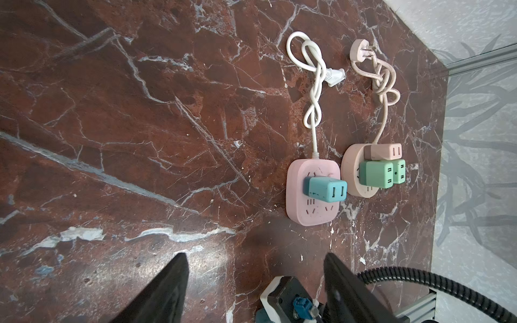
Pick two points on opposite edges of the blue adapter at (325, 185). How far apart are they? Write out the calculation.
Actual span ~ 3.1 cm
Edge pixels: (324, 201), (327, 177)
Span in pixels = sqrt((327 - 324)**2 + (201 - 177)**2) = 24 px
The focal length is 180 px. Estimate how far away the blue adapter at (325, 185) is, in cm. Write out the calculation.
Distance = focal length * actual span / span in pixels = 180 * 3.1 / 24 = 23.2 cm
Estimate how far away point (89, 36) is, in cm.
17.5
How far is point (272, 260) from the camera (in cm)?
28.6
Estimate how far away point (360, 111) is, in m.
0.388
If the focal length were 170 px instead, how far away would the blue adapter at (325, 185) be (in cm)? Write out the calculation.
Distance = focal length * actual span / span in pixels = 170 * 3.1 / 24 = 22.0 cm
